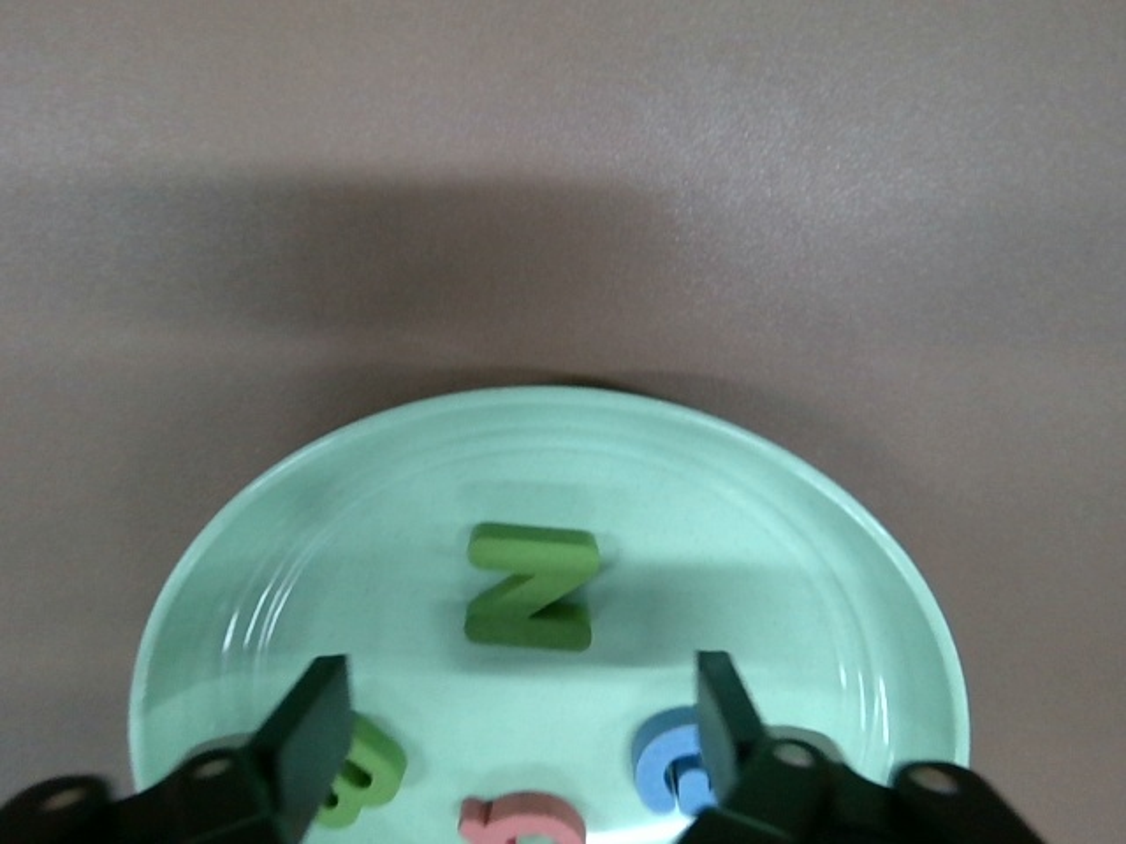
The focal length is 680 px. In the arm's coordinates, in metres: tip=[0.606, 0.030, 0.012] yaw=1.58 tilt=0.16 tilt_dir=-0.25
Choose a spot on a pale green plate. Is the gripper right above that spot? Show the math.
Pale green plate: pixel (736, 552)
Where the gripper would land: (524, 657)
Gap right in the image: about 0.052 m
Gap up in the image: about 0.027 m
Image right, in the arm's axes = (cos(yaw), sin(yaw)) = (cos(1.58), sin(1.58)) = (-0.009, 1.000)
Image up, in the arm's axes = (-sin(yaw), cos(yaw)) = (-1.000, -0.009)
Move = gap right * image right + gap up * image up = 0.052 * (-0.009, 1.000) + 0.027 * (-1.000, -0.009) = (-0.027, 0.052) m
New position = tip + move = (0.606, 0.030) + (-0.027, 0.052) = (0.579, 0.082) m
Distance to move = sqrt((-0.027)^2 + 0.052^2) = 0.059 m
Lined up (within 0.02 m)? 0.059 >= 0.02, so no
